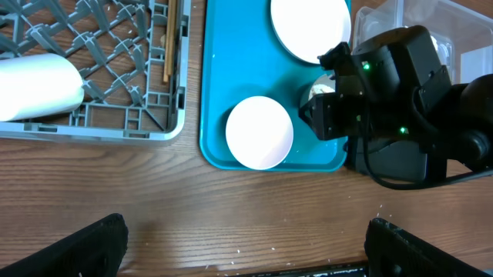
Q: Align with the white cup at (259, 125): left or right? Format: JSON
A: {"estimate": "right"}
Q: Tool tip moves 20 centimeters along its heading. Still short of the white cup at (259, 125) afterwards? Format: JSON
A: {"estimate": true}
